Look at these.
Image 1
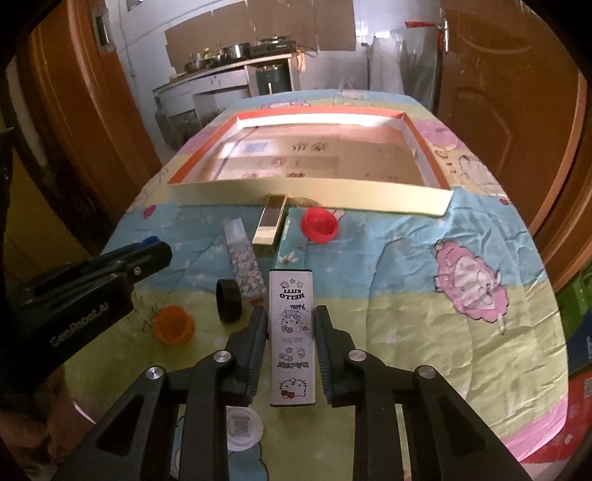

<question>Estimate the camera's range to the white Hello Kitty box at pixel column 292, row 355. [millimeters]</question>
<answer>109 mm</answer>
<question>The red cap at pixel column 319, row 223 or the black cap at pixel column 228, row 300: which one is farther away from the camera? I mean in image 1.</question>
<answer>the red cap</answer>
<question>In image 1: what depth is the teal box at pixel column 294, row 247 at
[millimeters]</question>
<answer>177 mm</answer>
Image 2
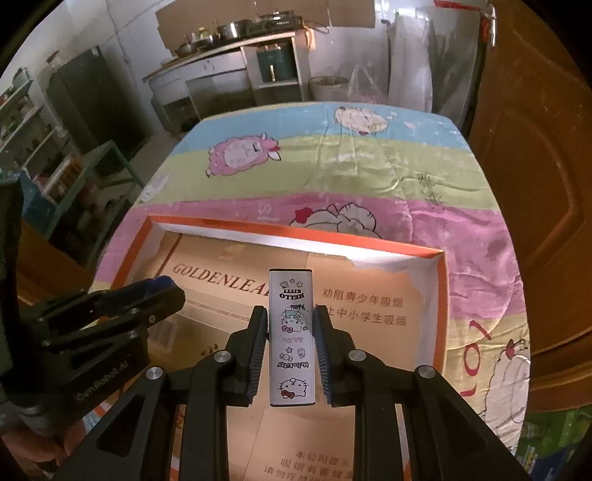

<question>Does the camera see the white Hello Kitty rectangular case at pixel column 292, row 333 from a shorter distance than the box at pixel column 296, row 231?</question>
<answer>yes</answer>
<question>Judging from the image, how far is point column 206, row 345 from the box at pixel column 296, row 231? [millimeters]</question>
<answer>119 mm</answer>
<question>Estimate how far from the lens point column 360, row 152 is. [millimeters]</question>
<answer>268 mm</answer>
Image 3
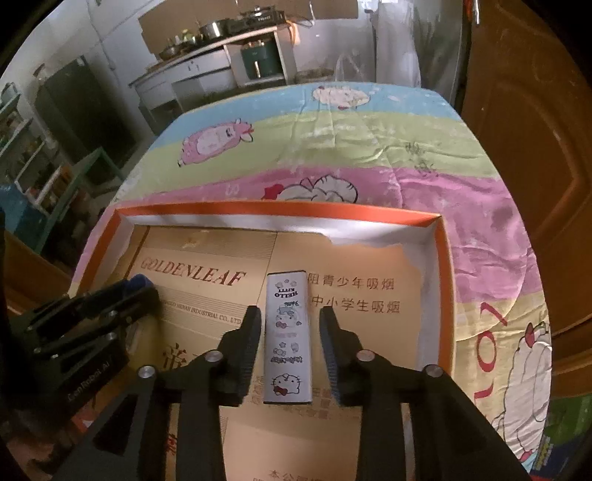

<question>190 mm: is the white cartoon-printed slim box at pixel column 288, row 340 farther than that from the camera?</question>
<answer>no</answer>
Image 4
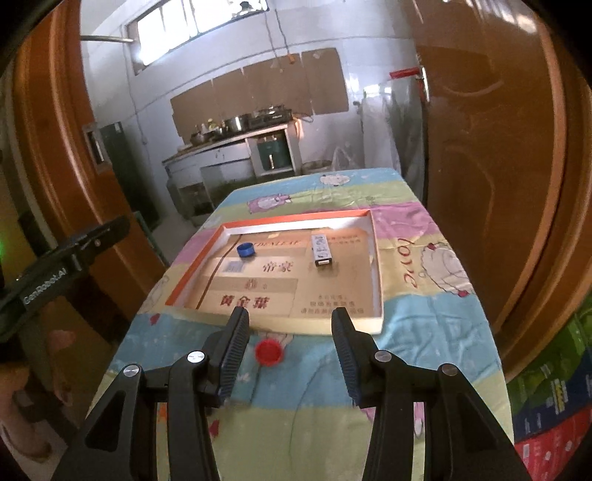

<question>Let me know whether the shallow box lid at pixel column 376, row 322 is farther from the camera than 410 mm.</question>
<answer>no</answer>
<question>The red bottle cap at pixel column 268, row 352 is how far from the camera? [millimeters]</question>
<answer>234 mm</answer>
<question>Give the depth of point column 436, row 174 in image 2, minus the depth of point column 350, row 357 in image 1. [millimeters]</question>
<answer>163 mm</answer>
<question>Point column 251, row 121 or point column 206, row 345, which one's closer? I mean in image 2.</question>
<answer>point column 206, row 345</answer>
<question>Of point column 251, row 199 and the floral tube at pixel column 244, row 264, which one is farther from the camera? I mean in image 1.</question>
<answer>point column 251, row 199</answer>
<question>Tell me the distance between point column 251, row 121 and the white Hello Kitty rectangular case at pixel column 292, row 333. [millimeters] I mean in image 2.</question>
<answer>391 mm</answer>
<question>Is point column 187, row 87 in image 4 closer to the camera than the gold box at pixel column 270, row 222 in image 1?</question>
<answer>no</answer>
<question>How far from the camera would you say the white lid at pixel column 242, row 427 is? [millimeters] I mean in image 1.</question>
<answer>108 mm</answer>
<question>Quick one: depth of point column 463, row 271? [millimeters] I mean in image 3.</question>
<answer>129 mm</answer>
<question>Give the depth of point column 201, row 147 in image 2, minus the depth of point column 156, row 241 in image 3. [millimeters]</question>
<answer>157 mm</answer>
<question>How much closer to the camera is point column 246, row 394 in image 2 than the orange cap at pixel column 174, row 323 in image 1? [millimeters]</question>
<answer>87 mm</answer>
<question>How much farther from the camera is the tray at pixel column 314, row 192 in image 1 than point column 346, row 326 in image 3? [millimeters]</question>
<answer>74 mm</answer>
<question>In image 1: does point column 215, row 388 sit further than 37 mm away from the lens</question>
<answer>yes</answer>
